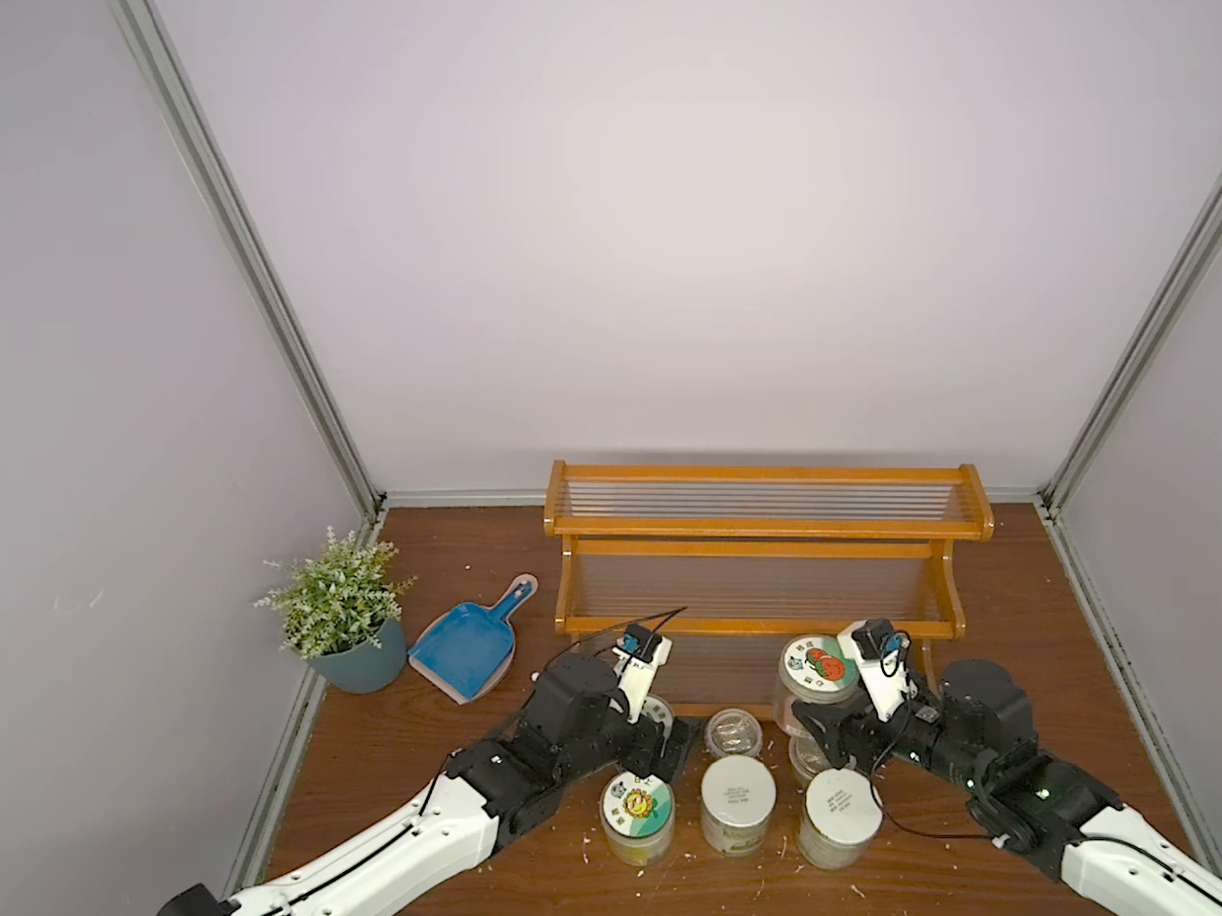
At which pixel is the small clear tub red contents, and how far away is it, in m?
(731, 731), 0.894 m
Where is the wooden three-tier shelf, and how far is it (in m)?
(693, 556), 0.959 m
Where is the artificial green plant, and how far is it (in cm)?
(337, 597), 89.0 cm
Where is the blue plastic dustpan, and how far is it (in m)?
(465, 649), 1.048 m
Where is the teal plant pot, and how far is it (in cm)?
(370, 666), 91.5 cm
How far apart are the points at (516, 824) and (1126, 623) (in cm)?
97.5
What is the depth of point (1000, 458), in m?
1.196
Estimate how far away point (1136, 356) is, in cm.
102.3
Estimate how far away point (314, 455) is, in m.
1.151
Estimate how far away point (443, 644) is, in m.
1.044
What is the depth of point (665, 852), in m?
0.849
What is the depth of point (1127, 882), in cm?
50.7
